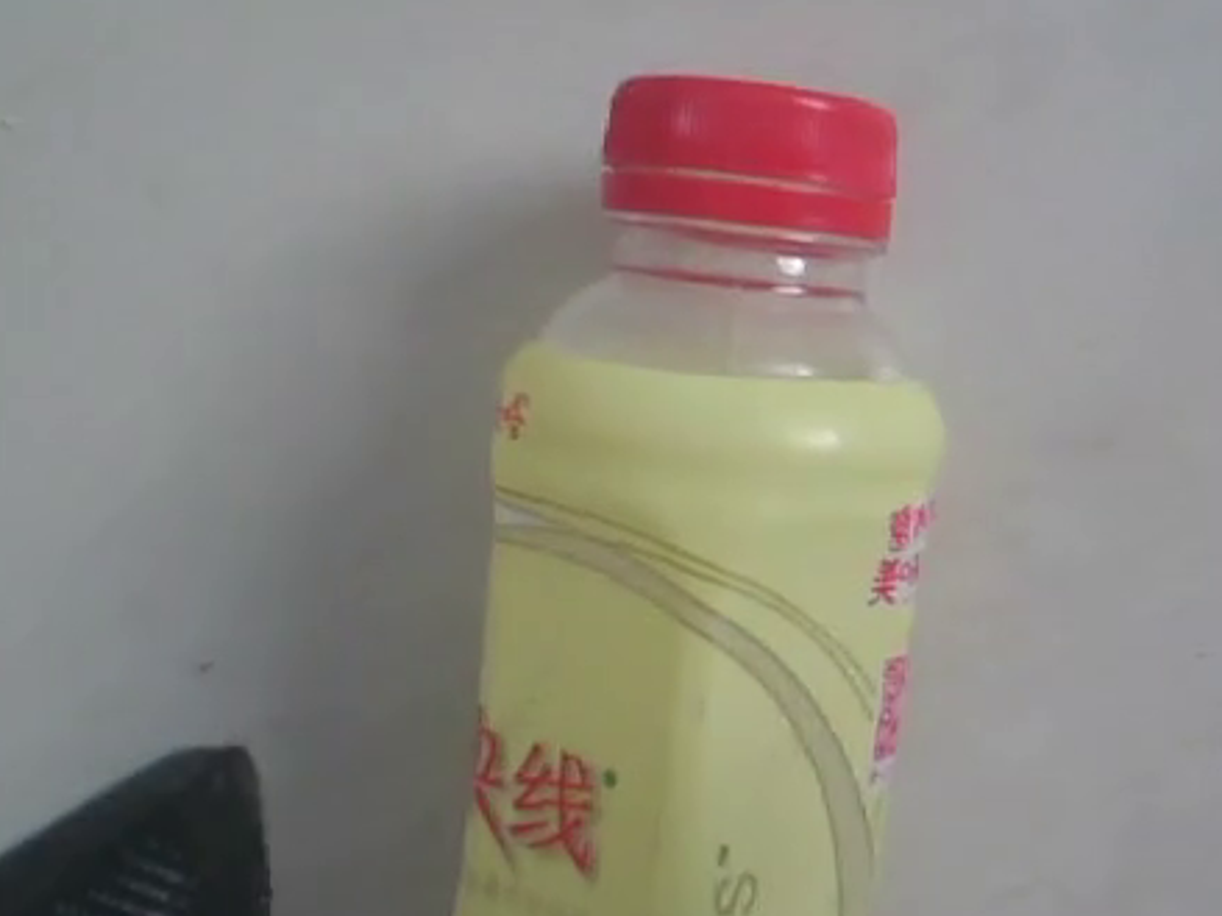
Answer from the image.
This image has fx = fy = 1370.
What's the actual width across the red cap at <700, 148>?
My estimate is 0.7 inches.

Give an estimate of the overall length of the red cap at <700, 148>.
Approximately 1.5 inches.

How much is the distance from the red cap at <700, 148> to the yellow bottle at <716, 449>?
They're about 1.5 inches apart.

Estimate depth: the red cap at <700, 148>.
Around 6.8 inches.

